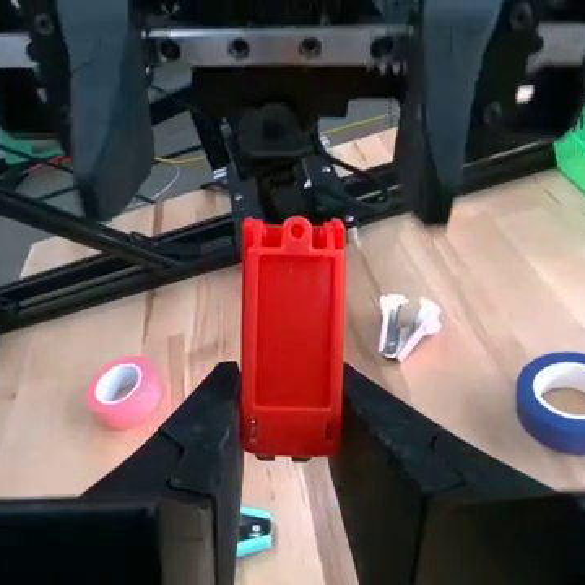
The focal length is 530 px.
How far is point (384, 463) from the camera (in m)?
0.070
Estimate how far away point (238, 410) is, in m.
0.087
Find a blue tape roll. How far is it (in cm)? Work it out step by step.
Location: (580, 436)
Edge pixels: (576, 353), (576, 454)
Span in the image = 454 − 353 = 101 px
Actual span ≈ 6.4 cm
Depth = focal length × actual span / span in the image = 530 × 6.4 / 101 = 33.6 cm
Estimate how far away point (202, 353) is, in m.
0.482
